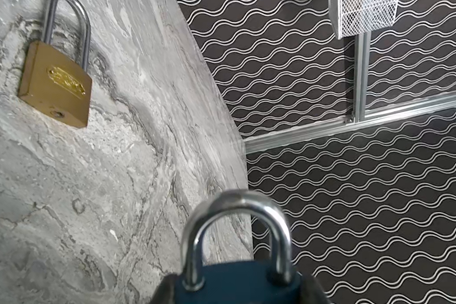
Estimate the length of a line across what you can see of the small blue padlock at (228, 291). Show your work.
True span ≈ 3.5 cm
Endpoints: (175, 291), (298, 291)
Span in pixels = 298 - 175 = 123 px
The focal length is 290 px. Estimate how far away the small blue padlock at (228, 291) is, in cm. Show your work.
Depth = focal length · true span / span in pixels = 290 · 3.5 / 123 = 8.3 cm
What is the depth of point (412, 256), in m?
0.737
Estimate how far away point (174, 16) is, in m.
0.567
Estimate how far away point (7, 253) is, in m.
0.180
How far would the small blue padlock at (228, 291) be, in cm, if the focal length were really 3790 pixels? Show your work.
Depth = focal length · true span / span in pixels = 3790 · 3.5 / 123 = 107.8 cm
